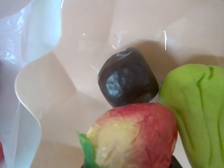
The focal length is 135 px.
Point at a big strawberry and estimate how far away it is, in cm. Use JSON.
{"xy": [134, 142], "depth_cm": 7.9}
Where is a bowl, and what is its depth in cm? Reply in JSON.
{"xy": [205, 21], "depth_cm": 12.9}
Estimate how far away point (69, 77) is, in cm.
15.7
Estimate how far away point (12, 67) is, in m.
0.20
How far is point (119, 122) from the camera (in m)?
0.09
